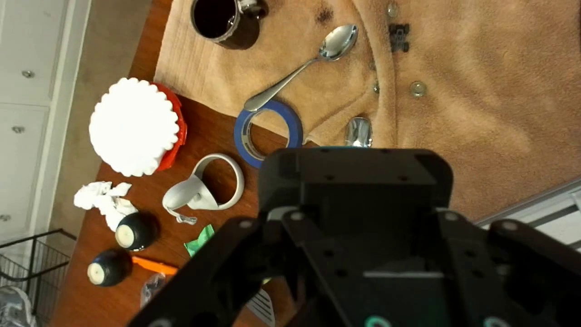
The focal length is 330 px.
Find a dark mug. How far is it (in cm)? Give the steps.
Position in the image: (224, 18)
Edges: (192, 24), (258, 24)
Span in pixels = 258 − 192 = 66 px
True span ≈ 9.7 cm
Depth = focal length × true span ÷ span in pixels = 330 × 9.7 ÷ 66 = 48.5 cm
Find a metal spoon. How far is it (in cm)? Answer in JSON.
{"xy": [337, 43], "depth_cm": 47.6}
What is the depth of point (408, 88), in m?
0.46
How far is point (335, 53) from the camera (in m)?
0.48
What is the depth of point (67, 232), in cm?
174.3
